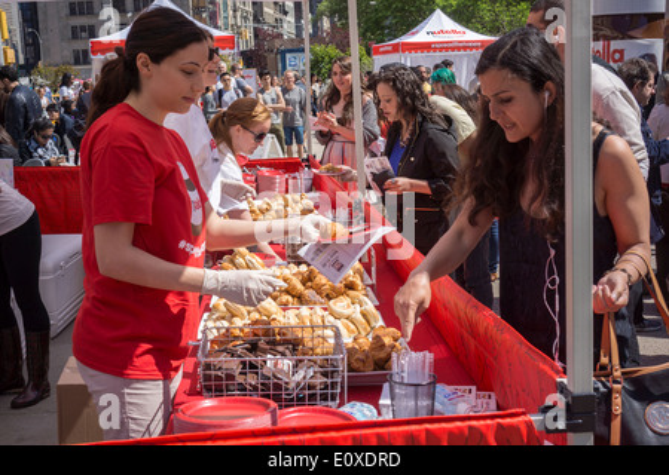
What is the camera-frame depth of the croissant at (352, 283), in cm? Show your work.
Edges: (341, 282), (363, 282)
Real size across the view: about 10.1 cm
Size in pixels = 363 - 341 = 22 px
Focal length: about 710 px
Depth = focal length * real size / size in pixels = 710 * 10.1 / 22 = 326.0 cm
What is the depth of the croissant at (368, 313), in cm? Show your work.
Edges: (358, 297), (378, 326)
Real size across the view: about 14.7 cm
Size in pixels = sqrt((378 - 358)^2 + (326 - 297)^2) = 35 px
Depth = focal length * real size / size in pixels = 710 * 14.7 / 35 = 298.2 cm
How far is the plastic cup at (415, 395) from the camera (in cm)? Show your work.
Edges: (389, 395), (435, 395)
Real size across the view: about 11.2 cm
Size in pixels = 435 - 389 = 46 px
Depth = focal length * real size / size in pixels = 710 * 11.2 / 46 = 172.9 cm
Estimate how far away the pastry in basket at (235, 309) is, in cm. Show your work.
Edges: (224, 306), (247, 314)
Real size across the view: about 9.9 cm
Size in pixels = sqrt((247 - 224)^2 + (314 - 306)^2) = 24 px
Depth = focal length * real size / size in pixels = 710 * 9.9 / 24 = 292.9 cm
